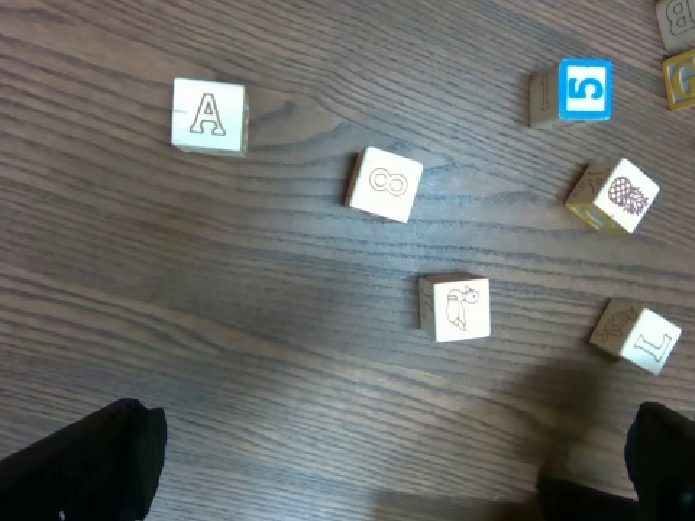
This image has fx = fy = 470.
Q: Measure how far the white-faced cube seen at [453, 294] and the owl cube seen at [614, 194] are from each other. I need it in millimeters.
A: 103 millimeters
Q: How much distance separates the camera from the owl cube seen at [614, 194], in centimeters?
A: 25.0 centimeters
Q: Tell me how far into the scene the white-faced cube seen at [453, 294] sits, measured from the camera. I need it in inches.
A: 9.4 inches
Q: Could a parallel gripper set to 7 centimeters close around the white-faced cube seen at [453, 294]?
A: Yes
